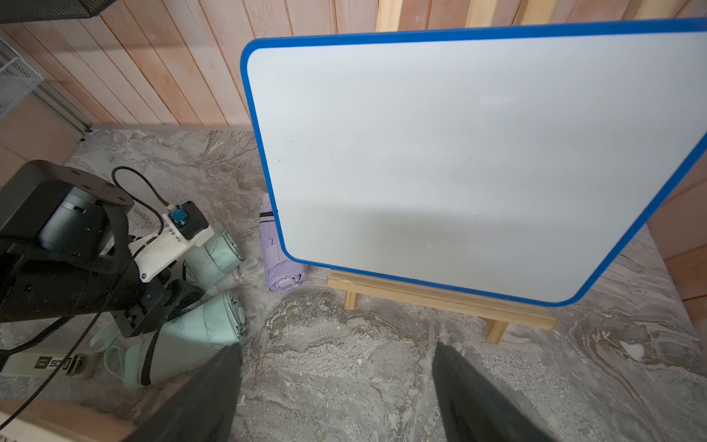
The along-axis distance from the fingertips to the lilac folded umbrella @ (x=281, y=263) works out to 8.7 inches.
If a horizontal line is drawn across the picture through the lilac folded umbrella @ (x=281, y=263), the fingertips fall below it.
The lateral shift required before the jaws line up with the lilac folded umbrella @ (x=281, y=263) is 3.3 inches left.
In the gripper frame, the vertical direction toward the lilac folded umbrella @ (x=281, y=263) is down.
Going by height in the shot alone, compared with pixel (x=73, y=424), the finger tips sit higher.
